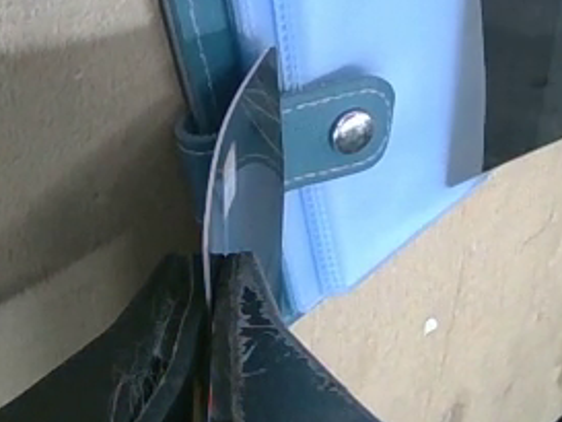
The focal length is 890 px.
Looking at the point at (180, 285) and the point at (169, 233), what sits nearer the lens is the point at (180, 285).
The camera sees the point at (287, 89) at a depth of 16.3 centimetres.
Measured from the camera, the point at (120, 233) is 16.0 centimetres away.
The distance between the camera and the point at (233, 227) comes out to 16.2 centimetres.
